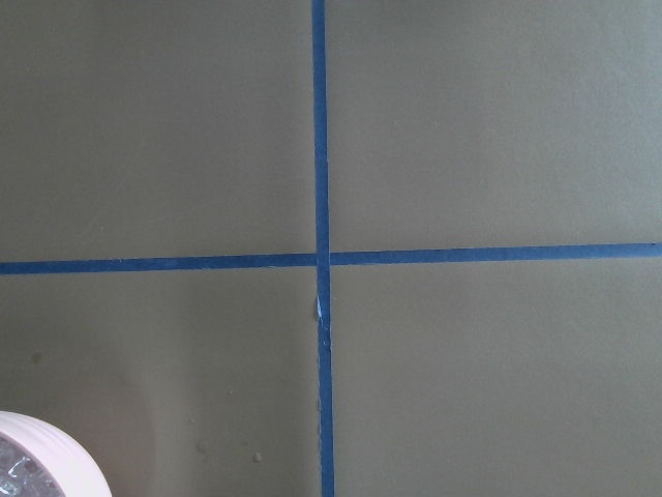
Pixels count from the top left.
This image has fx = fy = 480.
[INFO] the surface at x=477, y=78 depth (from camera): 37.3 centimeters.
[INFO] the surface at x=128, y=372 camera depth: 37.4 centimeters.
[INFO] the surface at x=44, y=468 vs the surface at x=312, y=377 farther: The surface at x=312, y=377.
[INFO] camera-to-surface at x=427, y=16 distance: 37.9 centimeters.
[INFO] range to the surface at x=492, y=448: 35.4 centimeters.
